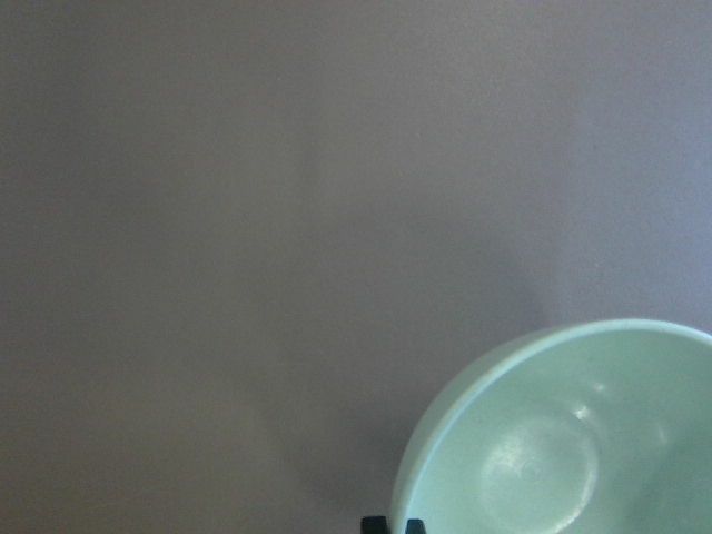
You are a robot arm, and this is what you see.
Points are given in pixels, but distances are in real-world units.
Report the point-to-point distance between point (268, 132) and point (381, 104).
About 53 mm.
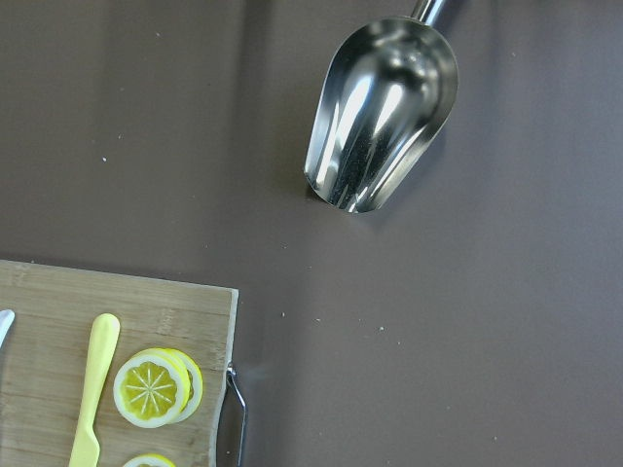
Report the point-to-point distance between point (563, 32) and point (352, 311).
About 280 mm.
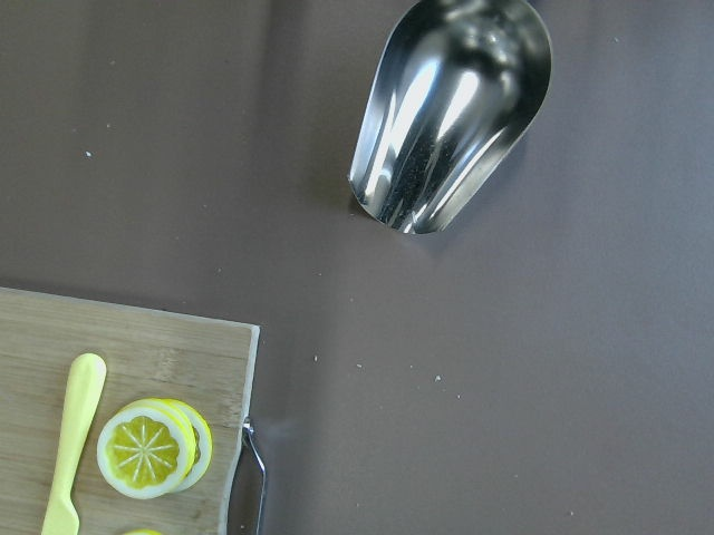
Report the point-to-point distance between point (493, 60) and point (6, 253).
About 341 mm.
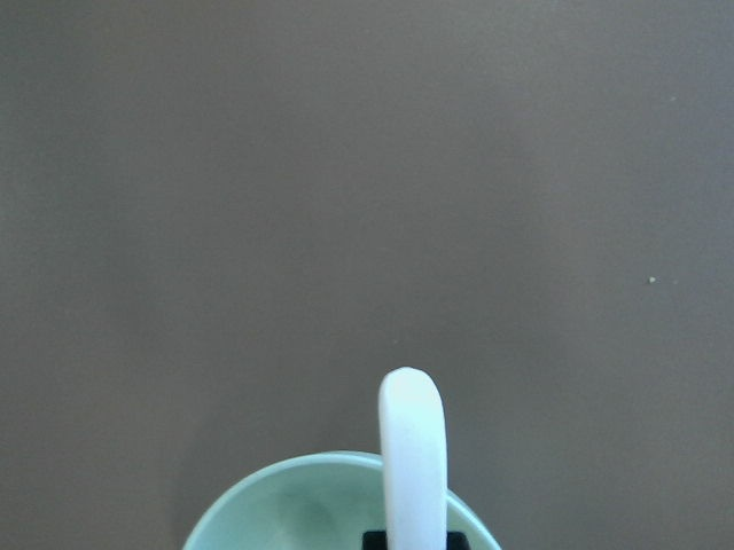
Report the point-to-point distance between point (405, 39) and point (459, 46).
About 25 mm.
